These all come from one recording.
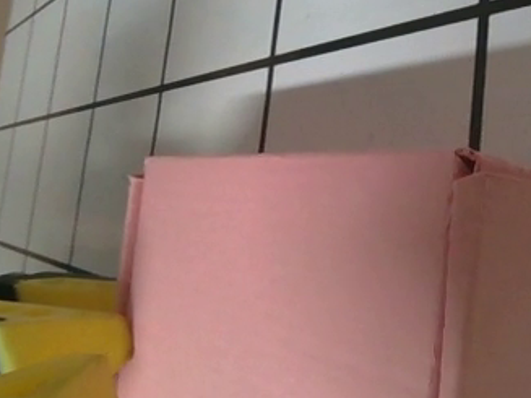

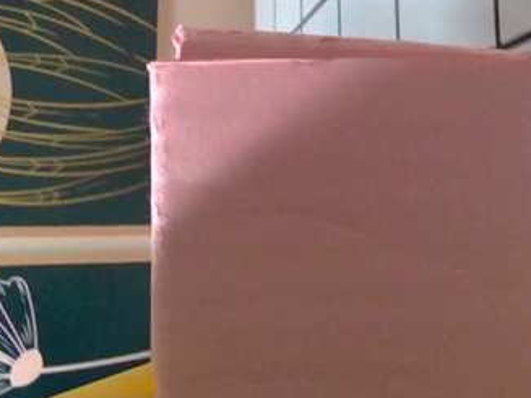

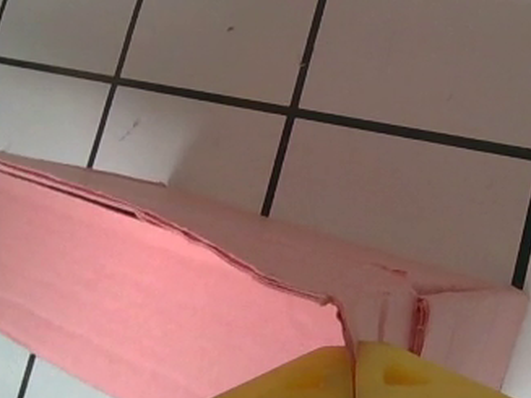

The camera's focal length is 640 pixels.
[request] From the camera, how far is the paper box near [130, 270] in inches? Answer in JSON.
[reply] {"value_in": 6.0}
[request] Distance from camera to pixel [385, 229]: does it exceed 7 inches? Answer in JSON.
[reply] {"value": true}
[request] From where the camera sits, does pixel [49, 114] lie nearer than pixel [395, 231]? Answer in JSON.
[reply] {"value": false}
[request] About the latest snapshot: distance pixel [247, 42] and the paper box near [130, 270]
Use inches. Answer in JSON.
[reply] {"value_in": 5.8}
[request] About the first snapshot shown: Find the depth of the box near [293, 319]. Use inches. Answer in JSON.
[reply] {"value_in": 5.7}
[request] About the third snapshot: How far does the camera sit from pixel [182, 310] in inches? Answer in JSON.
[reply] {"value_in": 5.7}
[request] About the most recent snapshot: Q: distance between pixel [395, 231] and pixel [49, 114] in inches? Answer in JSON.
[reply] {"value_in": 7.6}
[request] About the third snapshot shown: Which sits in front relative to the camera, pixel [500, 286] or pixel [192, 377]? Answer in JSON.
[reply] {"value": "pixel [192, 377]"}
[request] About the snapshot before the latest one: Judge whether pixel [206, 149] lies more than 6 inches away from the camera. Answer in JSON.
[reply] {"value": false}
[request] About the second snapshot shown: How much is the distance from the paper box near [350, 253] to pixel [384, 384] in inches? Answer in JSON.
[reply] {"value_in": 0.6}
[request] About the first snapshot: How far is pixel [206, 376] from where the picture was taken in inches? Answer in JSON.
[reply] {"value_in": 6.8}
